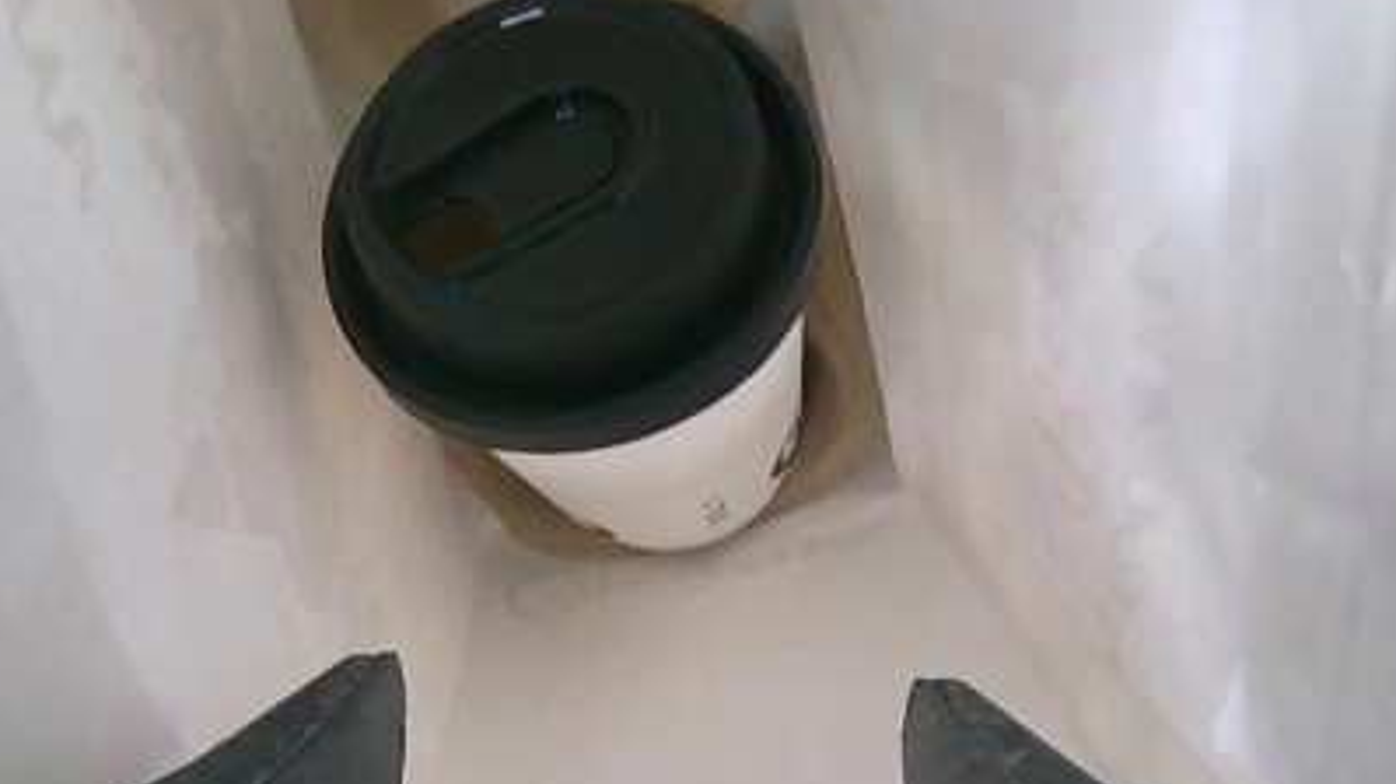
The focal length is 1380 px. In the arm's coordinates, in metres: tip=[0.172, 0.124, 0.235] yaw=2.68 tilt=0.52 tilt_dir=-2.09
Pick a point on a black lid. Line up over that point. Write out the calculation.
Black lid: pixel (579, 187)
Where the gripper would land: (639, 451)
Gap right in the picture ≈ -0.010 m
Gap up in the picture ≈ 0.043 m
Picture right, in the arm's axes = (cos(yaw), sin(yaw)) = (cos(2.68), sin(2.68)) = (-0.895, 0.445)
Picture up, in the arm's axes = (-sin(yaw), cos(yaw)) = (-0.445, -0.895)
Move = gap right × picture right + gap up × picture up = -0.010 × (-0.895, 0.445) + 0.043 × (-0.445, -0.895) = (-0.010, -0.043) m
New position = tip + move = (0.172, 0.124) + (-0.010, -0.043) = (0.162, 0.081) m
Distance to move = √((-0.010)² + (-0.043)²) = 0.044 m
Lined up before moving (within 0.02 m)? 0.044 ≥ 0.02, so no
